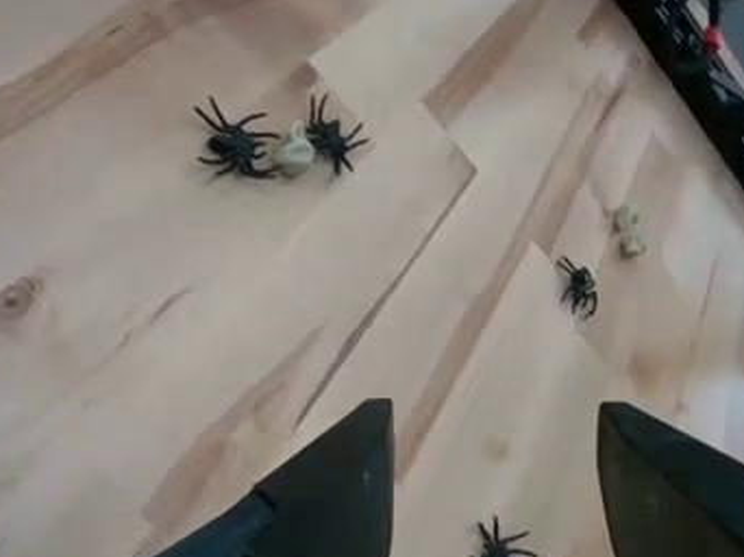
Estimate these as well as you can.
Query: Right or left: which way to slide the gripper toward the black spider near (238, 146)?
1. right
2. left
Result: 2
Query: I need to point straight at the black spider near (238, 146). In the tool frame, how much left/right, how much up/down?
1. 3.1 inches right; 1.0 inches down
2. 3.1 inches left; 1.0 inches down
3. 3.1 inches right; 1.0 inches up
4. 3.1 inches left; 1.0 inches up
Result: 4
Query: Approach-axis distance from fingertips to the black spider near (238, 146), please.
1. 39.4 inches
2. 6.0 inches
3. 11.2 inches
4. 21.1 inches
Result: 2
